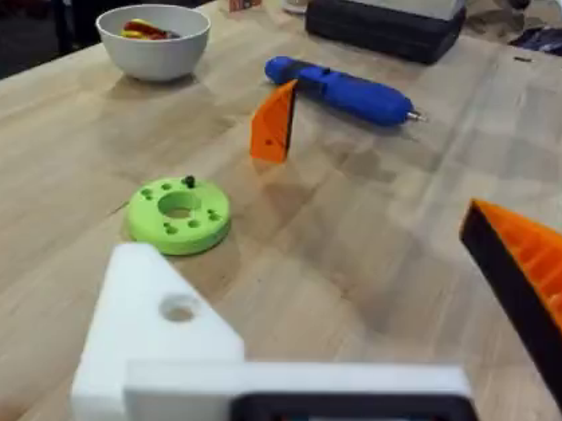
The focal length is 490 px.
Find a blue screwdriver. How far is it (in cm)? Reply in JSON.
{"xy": [358, 97], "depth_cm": 58.8}
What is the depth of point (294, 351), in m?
0.335
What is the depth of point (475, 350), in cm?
34.4
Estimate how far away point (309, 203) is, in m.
0.468
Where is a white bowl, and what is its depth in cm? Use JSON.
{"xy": [161, 59], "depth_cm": 61.4}
